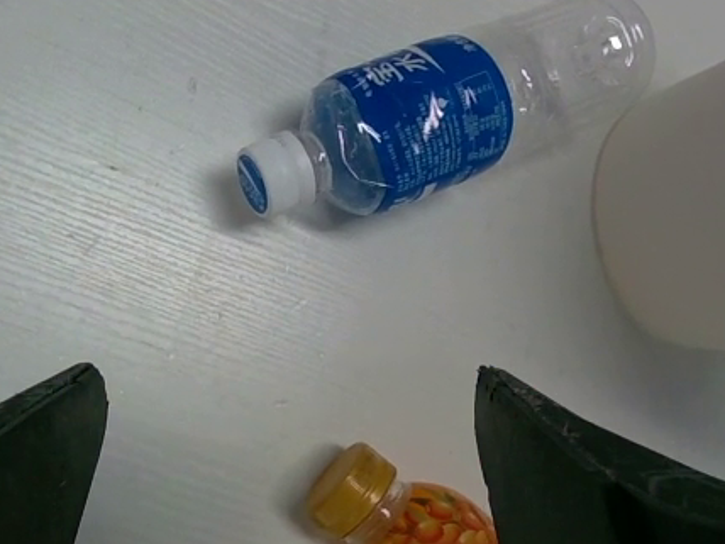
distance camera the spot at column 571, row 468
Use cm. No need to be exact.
The camera is 9 centimetres from the spot at column 571, row 468.
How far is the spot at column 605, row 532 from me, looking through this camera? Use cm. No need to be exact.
I'd estimate 8 centimetres.
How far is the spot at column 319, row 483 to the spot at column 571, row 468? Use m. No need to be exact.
0.21 metres or so.
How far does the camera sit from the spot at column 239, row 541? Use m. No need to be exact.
About 0.28 metres.
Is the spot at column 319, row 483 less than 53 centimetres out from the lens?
Yep
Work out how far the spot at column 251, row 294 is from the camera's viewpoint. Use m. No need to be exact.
It's about 0.29 metres away.
